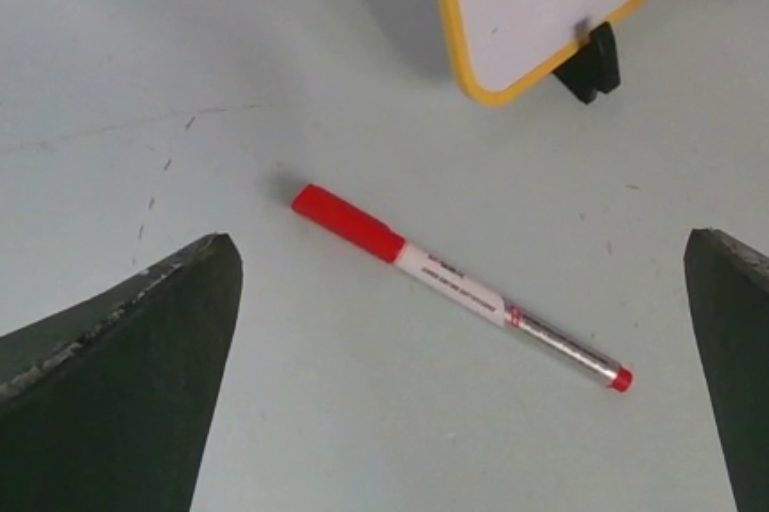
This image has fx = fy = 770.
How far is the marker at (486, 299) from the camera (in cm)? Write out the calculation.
Physical size: about 14.2 cm
Opposite edges: (299, 194), (632, 382)
Size in pixels = sqrt((632 - 299)^2 + (382 - 194)^2) = 382 px
Distance = focal length * physical size / size in pixels = 770 * 14.2 / 382 = 28.6 cm
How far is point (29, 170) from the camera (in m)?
0.246
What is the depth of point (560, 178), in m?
0.336
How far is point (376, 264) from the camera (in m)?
0.279
